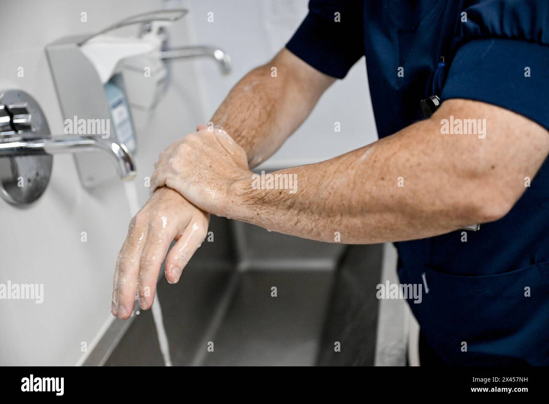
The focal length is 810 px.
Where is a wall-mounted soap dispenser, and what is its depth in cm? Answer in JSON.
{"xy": [116, 81], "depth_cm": 114.5}
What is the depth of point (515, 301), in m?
0.94
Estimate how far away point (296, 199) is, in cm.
84.0
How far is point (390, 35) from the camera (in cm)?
97.2
